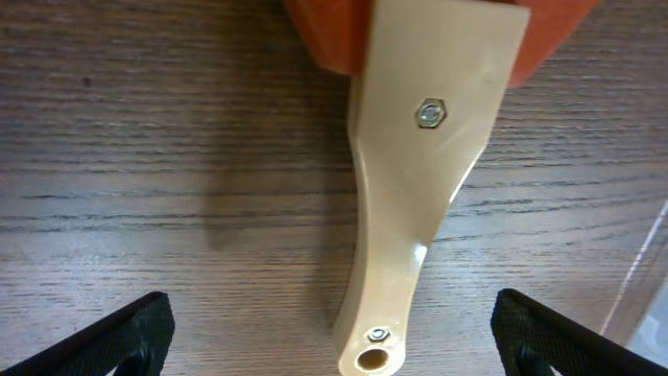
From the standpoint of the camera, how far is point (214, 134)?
0.092 metres

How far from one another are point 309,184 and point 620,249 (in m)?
0.125

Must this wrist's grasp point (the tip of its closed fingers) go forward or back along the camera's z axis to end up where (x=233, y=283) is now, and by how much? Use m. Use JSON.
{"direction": "forward", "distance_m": 0.021}

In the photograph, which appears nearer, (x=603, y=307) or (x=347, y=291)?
(x=347, y=291)

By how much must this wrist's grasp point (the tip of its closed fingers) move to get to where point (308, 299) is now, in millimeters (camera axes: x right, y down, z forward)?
(-9, 7, 29)

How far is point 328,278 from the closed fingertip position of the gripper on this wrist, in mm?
25

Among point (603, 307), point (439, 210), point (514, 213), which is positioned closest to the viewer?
point (439, 210)

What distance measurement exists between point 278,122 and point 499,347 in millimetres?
87

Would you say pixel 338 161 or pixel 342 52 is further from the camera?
pixel 338 161

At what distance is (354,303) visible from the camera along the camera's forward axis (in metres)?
0.110

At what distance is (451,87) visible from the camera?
7.6 centimetres

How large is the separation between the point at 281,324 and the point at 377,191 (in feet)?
0.238

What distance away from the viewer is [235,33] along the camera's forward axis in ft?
0.267

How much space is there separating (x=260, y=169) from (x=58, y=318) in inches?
3.53

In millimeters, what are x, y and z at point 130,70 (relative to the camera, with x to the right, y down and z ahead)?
(-50, -29, 82)

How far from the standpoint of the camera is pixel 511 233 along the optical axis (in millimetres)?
121

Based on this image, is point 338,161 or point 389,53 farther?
point 338,161

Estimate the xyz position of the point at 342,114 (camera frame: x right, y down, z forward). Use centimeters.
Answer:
(0.2, -2.0, 9.3)

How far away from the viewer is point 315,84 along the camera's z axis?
0.089 metres

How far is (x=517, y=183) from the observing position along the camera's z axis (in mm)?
111

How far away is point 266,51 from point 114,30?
35 mm

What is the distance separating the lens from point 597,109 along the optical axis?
0.334 ft

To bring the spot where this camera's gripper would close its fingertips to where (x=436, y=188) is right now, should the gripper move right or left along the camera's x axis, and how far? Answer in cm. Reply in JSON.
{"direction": "right", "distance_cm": 2.7}

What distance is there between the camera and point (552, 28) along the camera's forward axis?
0.076 m

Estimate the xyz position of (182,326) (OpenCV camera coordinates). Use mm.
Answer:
(-56, 50, 123)

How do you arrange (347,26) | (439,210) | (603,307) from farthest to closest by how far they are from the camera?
(603,307) → (439,210) → (347,26)

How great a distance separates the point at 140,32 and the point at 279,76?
33 mm
